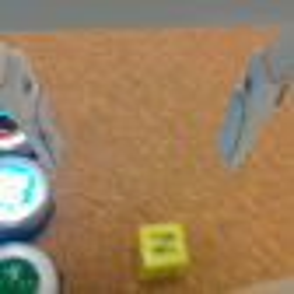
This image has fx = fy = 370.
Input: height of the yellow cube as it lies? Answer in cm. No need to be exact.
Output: Its top is 3 centimetres up.
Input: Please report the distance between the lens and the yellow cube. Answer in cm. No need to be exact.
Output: Depth: 29 centimetres.
